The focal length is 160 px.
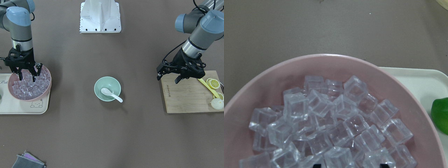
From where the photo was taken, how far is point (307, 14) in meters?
0.324

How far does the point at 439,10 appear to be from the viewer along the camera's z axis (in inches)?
16.03

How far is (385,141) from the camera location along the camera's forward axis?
19.7 centimetres

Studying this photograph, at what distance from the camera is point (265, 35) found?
0.287 metres

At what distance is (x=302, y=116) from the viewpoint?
0.181 m

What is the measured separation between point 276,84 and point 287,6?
0.207m

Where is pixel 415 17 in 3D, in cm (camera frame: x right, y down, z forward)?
(18.6, -15.5, 37.9)

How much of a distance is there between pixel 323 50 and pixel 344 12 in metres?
0.112

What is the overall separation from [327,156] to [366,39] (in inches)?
9.27

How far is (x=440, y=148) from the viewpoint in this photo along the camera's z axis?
0.172 m

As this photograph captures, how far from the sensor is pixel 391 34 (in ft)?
1.123

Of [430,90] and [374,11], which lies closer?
[430,90]

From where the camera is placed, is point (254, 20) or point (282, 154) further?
point (254, 20)

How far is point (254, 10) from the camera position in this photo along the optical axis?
0.998 feet

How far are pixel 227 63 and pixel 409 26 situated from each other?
0.365 metres

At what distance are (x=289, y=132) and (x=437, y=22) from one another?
1.356 feet

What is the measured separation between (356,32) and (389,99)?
17.6 centimetres

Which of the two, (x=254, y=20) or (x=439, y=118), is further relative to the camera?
(x=254, y=20)

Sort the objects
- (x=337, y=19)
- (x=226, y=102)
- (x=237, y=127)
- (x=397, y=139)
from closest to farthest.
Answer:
(x=237, y=127)
(x=397, y=139)
(x=226, y=102)
(x=337, y=19)

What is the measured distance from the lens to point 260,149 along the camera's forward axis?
17.4cm

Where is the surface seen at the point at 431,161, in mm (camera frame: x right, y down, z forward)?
(104, 86, 177)

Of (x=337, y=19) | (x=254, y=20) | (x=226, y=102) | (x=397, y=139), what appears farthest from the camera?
(x=337, y=19)

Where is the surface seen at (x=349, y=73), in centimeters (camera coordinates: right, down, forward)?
(1.7, -1.3, 20.8)
